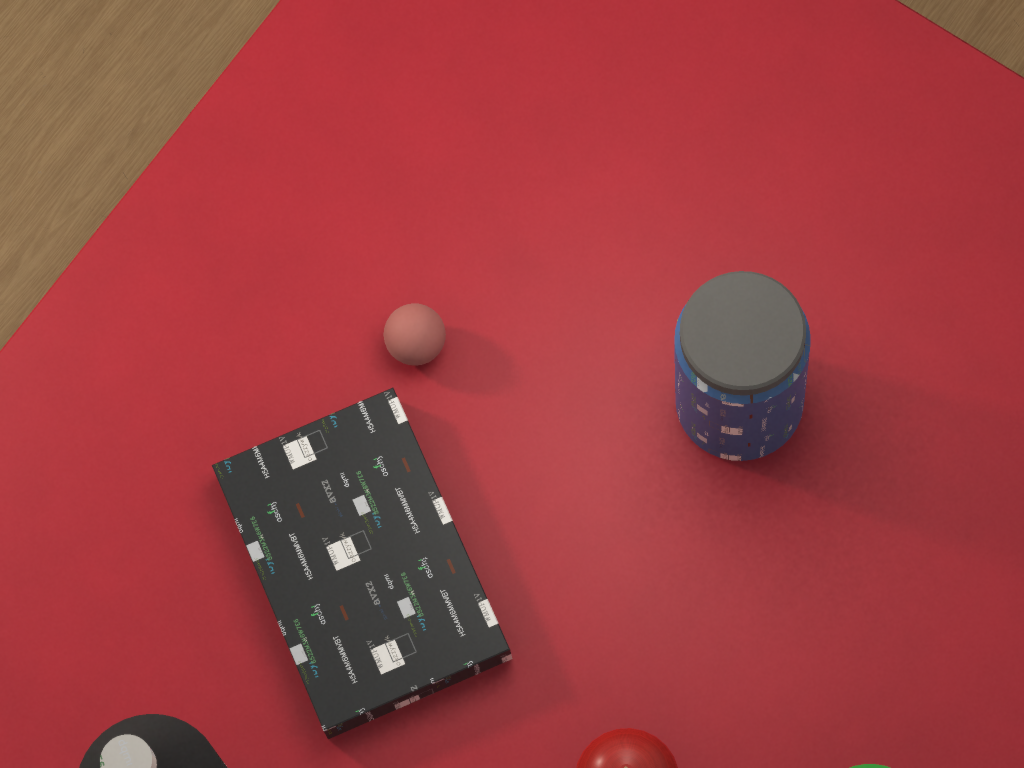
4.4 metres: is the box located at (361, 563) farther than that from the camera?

no

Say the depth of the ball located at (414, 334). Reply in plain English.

I'd say 2.11 metres.

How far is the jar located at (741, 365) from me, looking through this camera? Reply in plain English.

The jar located at (741, 365) sits about 1.98 metres away.

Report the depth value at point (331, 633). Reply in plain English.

Depth: 2.06 metres.

